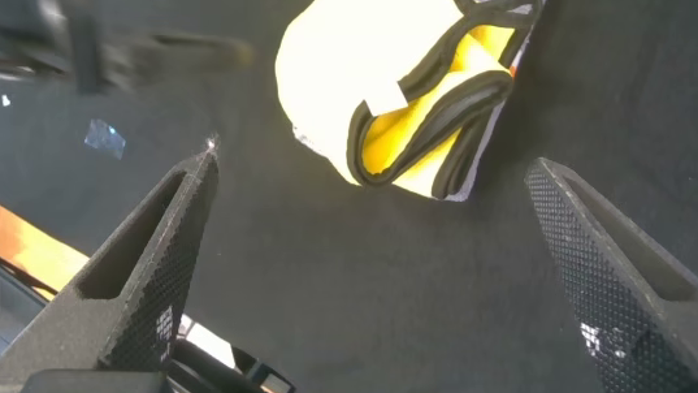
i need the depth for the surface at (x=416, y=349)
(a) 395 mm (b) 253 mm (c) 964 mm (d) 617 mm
(a)
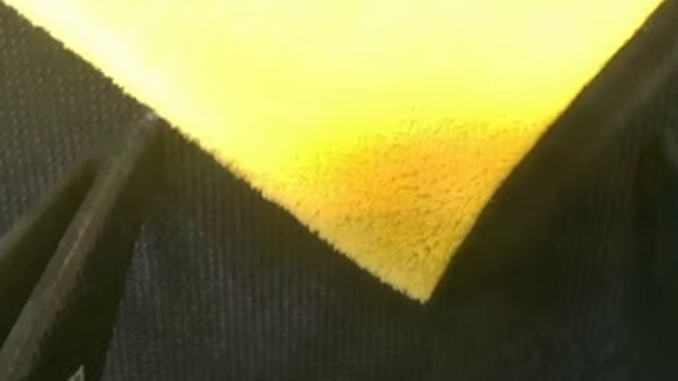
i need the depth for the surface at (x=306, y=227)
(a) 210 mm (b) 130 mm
(b)
